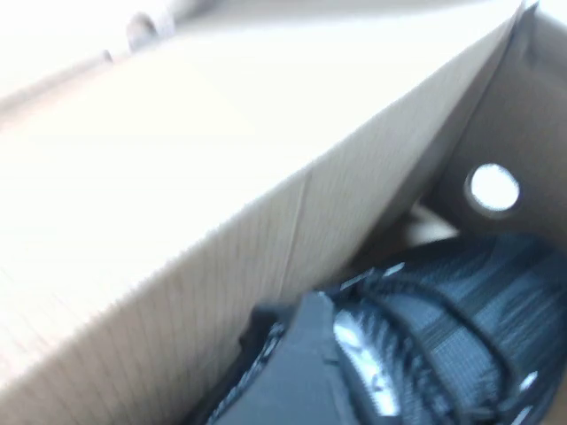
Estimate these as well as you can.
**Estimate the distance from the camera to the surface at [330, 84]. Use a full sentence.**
Along the camera's viewing axis, the surface at [330, 84] is 19.7 centimetres out.

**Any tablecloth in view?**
no

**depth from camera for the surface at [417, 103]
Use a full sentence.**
The z-distance from the camera to the surface at [417, 103] is 20.1 centimetres.

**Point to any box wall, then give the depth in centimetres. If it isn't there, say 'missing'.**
[178, 249], 13.8 centimetres

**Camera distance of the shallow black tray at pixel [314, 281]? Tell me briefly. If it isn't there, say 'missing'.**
missing

